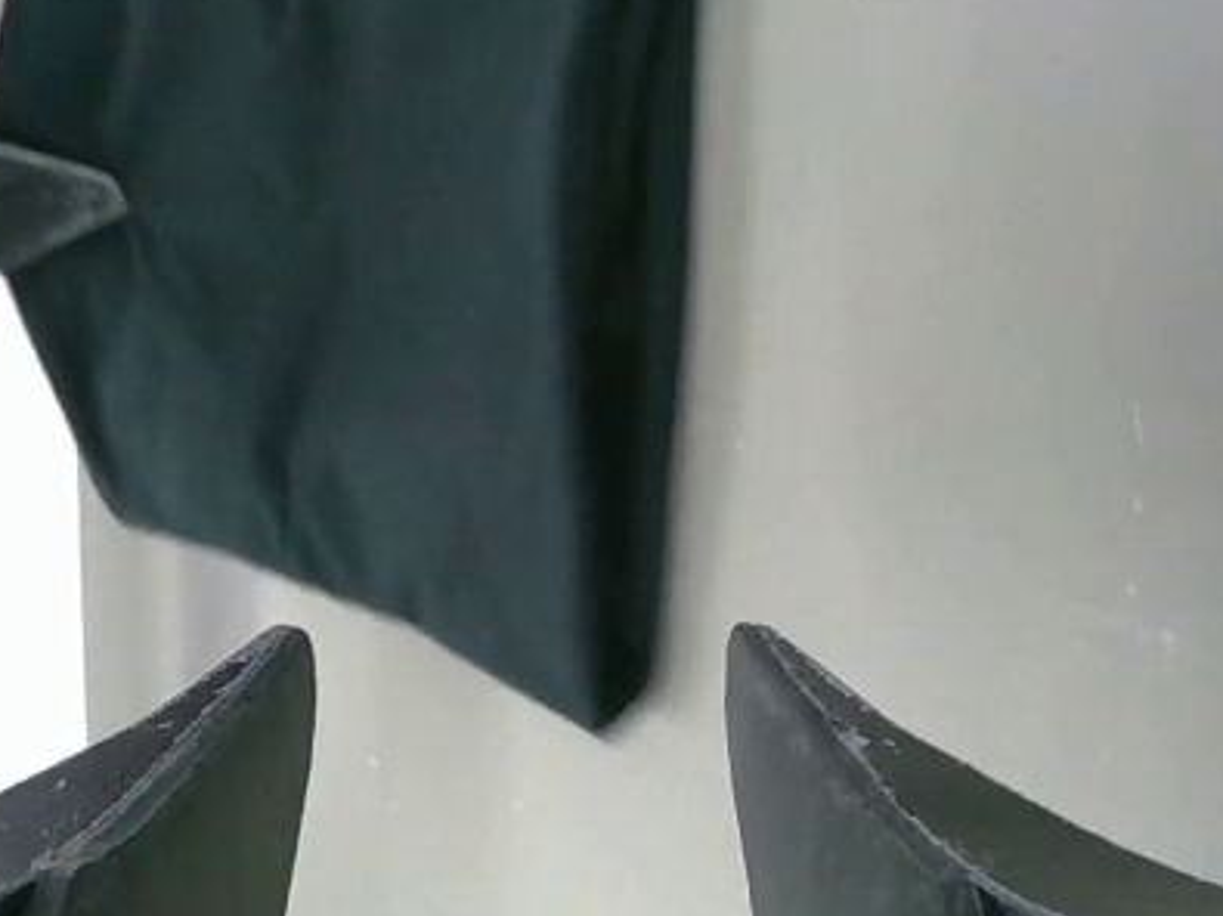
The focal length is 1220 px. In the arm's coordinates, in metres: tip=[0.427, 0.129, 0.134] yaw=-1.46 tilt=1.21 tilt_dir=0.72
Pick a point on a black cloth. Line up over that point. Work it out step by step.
Black cloth: pixel (379, 85)
Spot straight below the gripper: (1063, 600)
Gap right in the image ~ -0.203 m
Gap up in the image ~ 0.139 m
Image right, in the arm's axes = (cos(yaw), sin(yaw)) = (cos(-1.46), sin(-1.46)) = (0.111, -0.994)
Image up, in the arm's axes = (-sin(yaw), cos(yaw)) = (0.994, 0.111)
Move = gap right * image right + gap up * image up = -0.203 * (0.111, -0.994) + 0.139 * (0.994, 0.111) = (0.116, 0.217) m
New position = tip + move = (0.427, 0.129) + (0.116, 0.217) = (0.543, 0.346) m
Distance to move = sqrt(0.116**2 + 0.217**2) = 0.246 m
Lined up to begin with (within 0.02 m)? 0.246 >= 0.02, so no
